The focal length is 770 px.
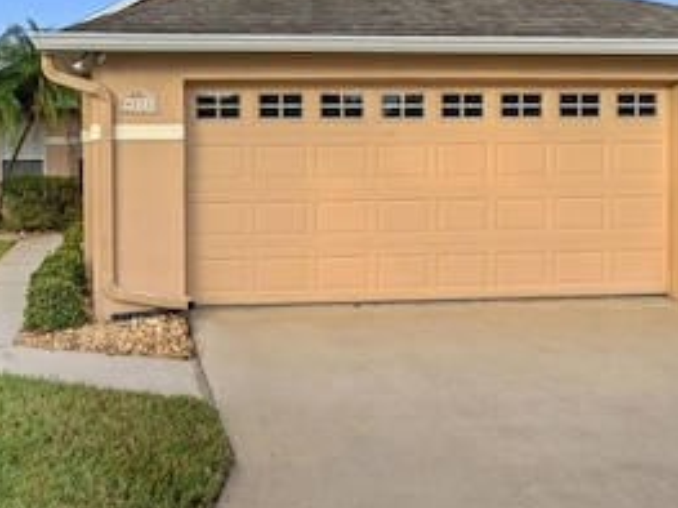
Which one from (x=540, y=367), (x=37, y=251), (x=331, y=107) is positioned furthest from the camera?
(x=37, y=251)

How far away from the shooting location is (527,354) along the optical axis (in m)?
7.05

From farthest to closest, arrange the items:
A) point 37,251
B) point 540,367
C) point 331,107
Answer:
1. point 37,251
2. point 331,107
3. point 540,367

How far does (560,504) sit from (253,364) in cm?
278

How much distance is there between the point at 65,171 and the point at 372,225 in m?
10.4

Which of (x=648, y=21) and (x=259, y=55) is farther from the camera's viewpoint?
(x=648, y=21)

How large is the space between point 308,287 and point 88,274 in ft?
8.04

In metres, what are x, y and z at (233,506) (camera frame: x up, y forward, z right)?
(-1.23, 3.95, -0.55)

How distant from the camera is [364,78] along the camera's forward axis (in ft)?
26.5

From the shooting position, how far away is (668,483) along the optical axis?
15.2ft

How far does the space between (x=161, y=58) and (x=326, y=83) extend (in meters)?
1.77

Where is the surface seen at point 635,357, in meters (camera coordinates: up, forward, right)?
(-0.80, 7.13, 2.36)

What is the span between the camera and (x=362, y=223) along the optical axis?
330 inches

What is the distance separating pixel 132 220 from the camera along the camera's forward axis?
7366 millimetres

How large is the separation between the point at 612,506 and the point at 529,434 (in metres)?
0.97

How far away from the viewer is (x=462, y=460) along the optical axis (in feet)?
15.6

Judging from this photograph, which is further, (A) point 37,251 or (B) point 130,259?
(A) point 37,251

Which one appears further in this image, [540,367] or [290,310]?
[290,310]

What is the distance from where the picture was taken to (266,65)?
7.54 m

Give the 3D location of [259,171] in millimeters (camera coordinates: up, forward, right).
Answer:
(872, 7997, -851)

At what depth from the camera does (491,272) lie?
350 inches

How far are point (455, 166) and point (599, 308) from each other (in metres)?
2.09

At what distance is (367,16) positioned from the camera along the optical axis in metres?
8.03
